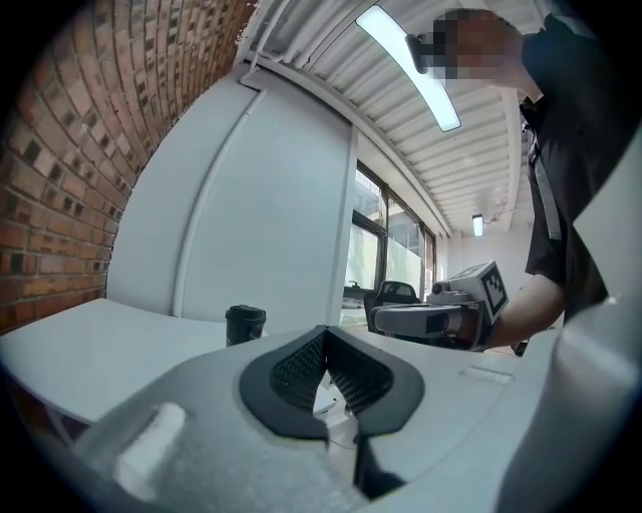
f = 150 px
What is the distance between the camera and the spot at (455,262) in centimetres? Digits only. 341
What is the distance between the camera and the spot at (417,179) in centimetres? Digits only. 206
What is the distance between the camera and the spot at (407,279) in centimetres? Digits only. 249
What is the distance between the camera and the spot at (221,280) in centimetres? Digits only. 66
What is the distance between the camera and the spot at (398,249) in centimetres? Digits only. 232
